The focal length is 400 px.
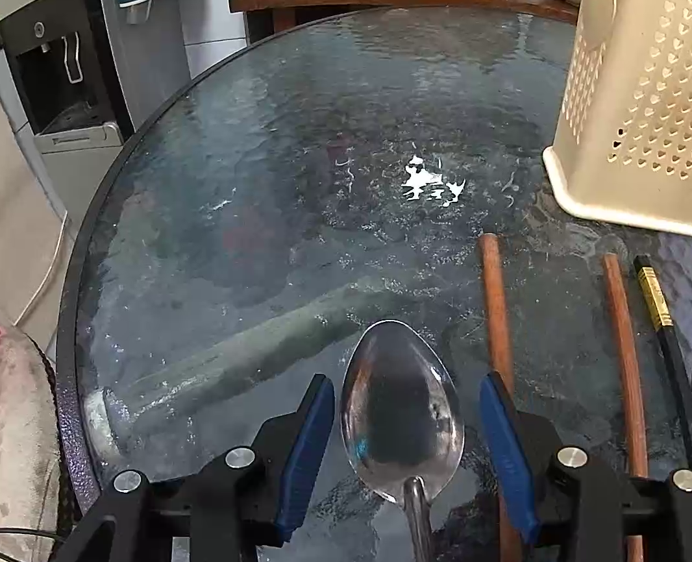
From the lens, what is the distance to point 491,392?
0.10m

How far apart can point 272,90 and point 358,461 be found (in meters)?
0.28

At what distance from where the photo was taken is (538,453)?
73mm

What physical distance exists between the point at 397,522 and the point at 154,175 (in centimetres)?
23.1

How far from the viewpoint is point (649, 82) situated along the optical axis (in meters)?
0.11

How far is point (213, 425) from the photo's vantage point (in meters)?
0.13

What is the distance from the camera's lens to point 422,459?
103 mm

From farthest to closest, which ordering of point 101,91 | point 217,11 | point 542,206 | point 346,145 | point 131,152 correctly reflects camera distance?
1. point 217,11
2. point 101,91
3. point 131,152
4. point 346,145
5. point 542,206

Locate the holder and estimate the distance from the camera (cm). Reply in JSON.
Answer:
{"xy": [688, 69], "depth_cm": 9.7}

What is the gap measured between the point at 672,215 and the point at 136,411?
27.1 centimetres

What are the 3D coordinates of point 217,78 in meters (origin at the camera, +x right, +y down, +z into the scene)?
(-0.125, -0.183, 0.319)

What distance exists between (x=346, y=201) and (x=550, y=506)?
0.536 feet

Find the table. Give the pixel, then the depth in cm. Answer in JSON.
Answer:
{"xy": [280, 135], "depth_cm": 24.0}

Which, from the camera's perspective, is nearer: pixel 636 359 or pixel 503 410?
pixel 503 410

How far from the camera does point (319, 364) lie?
0.14 m

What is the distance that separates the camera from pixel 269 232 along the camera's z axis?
18.5 cm

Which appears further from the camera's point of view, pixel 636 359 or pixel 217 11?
pixel 217 11

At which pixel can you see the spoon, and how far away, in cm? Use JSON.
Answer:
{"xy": [404, 409], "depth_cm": 10.7}

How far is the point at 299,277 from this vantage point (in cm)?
16.7

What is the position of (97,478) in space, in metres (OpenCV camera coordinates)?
(-0.098, 0.073, 0.116)
